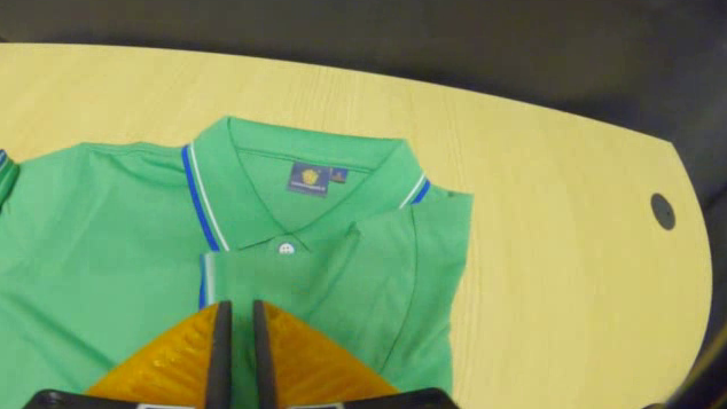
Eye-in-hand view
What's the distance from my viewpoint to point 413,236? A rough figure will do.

About 9 inches

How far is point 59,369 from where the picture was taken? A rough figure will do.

About 5 inches

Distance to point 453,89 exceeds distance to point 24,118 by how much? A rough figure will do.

About 6 inches

